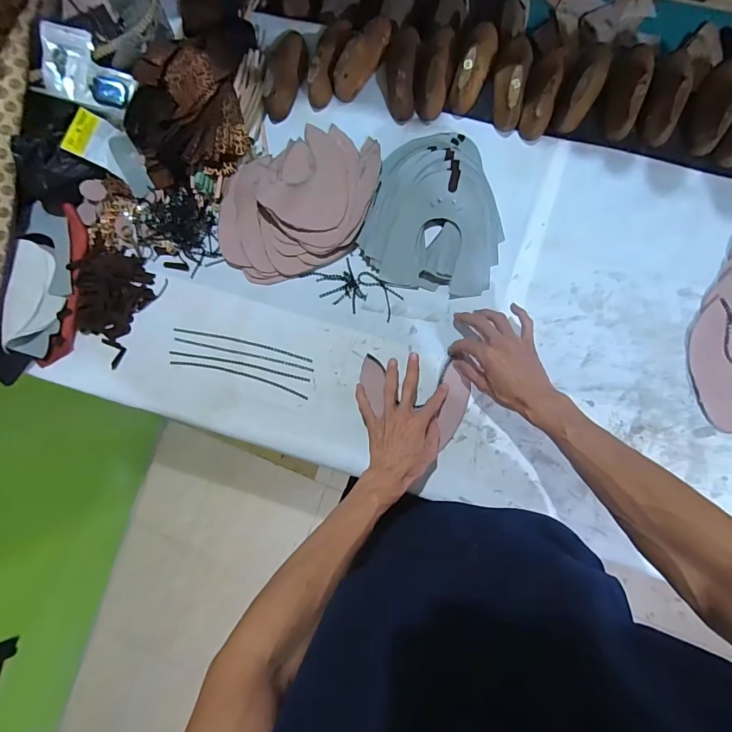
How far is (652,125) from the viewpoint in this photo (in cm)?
55.6

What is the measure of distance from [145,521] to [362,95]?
157.9 centimetres

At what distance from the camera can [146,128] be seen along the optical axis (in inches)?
23.73

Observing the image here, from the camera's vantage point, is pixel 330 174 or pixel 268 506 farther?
pixel 268 506

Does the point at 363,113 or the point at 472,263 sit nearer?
the point at 472,263

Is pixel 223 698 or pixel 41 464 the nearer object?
pixel 223 698

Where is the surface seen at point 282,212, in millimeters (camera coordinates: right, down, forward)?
(-128, -234, 602)

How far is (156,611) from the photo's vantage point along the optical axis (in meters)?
1.483

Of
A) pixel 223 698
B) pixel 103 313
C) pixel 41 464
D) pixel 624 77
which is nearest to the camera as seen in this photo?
pixel 223 698

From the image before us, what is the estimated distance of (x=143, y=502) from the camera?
1.488m

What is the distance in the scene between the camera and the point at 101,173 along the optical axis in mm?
641

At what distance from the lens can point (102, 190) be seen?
0.651m

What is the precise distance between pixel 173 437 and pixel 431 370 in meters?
1.177

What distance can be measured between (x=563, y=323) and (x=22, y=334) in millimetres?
862

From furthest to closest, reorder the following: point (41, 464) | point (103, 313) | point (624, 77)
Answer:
point (41, 464)
point (103, 313)
point (624, 77)

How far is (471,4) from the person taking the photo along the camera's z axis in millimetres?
722

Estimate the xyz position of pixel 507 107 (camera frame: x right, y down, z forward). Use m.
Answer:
(0.203, -0.370, 0.566)

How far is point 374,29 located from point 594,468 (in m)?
0.690

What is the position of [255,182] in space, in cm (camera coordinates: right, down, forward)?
(-17.8, -29.5, 63.5)

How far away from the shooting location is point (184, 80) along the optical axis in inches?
23.32

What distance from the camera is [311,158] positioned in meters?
0.631

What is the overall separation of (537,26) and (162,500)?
1.726 metres

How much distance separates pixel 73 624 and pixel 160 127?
1.810 m
